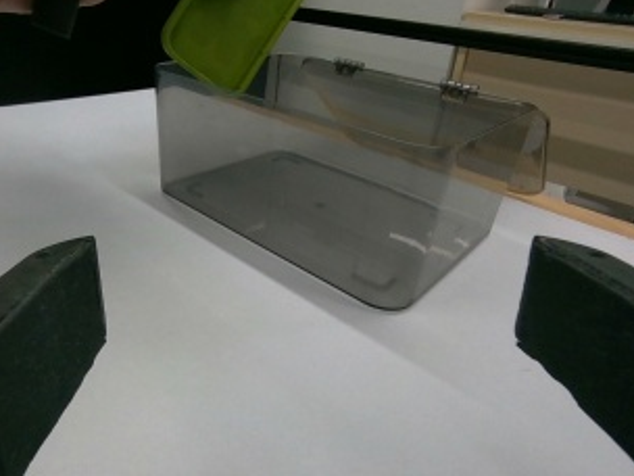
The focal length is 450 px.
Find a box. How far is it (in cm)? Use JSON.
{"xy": [353, 163], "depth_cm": 23.5}
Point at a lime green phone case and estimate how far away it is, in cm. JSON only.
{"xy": [232, 13], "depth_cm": 33.2}
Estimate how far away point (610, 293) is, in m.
0.07
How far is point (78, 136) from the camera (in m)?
0.47
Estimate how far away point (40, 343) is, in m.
0.07
